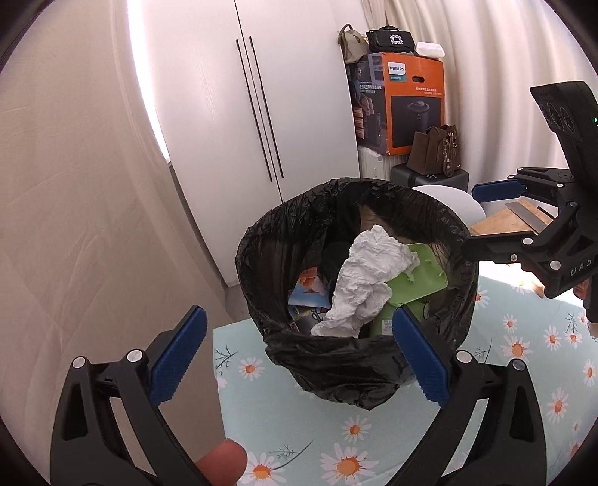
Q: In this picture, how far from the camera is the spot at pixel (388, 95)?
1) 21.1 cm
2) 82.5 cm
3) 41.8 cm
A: 2
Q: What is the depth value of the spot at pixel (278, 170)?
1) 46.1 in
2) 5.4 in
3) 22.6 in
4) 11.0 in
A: 1
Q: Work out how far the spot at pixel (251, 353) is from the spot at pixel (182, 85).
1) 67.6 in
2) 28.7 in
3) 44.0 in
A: 3
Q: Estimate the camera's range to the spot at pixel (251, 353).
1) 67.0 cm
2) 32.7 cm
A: 2
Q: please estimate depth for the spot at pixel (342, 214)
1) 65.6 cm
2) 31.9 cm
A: 2
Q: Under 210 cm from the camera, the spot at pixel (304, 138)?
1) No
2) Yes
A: 2
